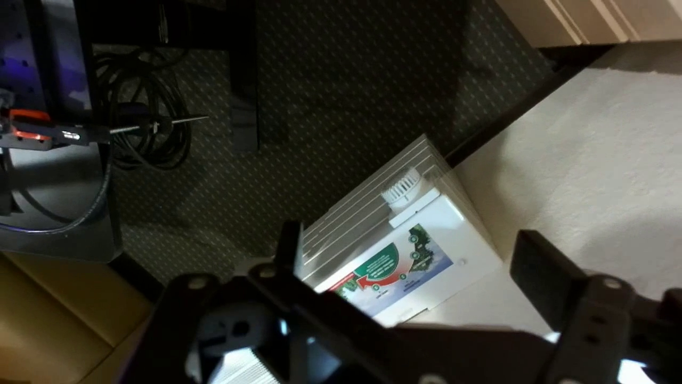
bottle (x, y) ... Not in view
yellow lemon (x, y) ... Yellow lemon not found
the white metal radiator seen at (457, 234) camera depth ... 529 mm
